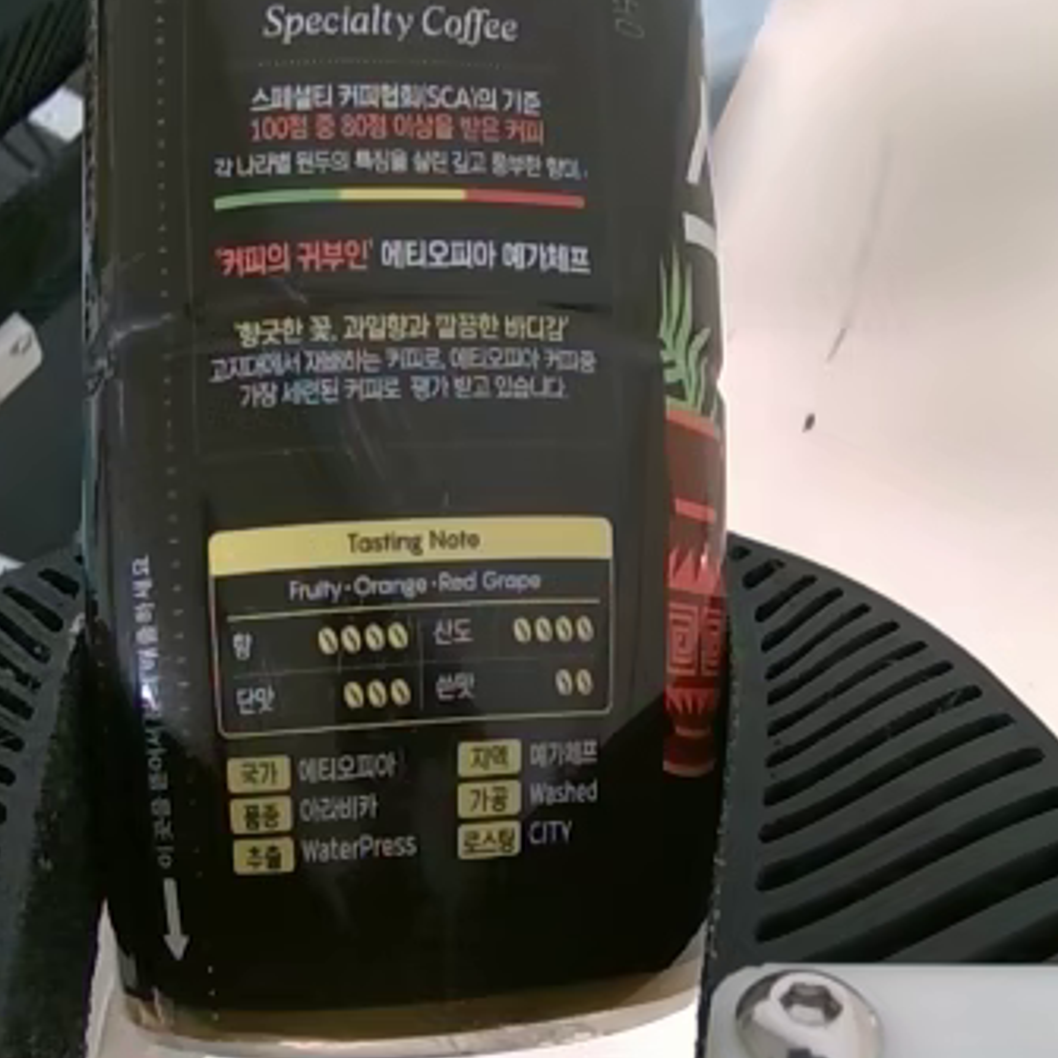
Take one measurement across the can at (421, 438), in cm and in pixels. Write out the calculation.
True size ~ 5.2 cm
Edges: (93, 438), (721, 438)
Size in the image = 721 - 93 = 628 px
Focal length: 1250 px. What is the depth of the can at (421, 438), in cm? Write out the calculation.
Distance from the camera = focal length * true size / size in the image = 1250 * 5.2 / 628 = 10.4 cm
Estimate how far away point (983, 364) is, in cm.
40.4
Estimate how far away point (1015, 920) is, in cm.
7.6
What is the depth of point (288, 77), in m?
0.096
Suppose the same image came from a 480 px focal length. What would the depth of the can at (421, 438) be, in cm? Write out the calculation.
Distance from the camera = focal length * true size / size in the image = 480 * 5.2 / 628 = 4.0 cm
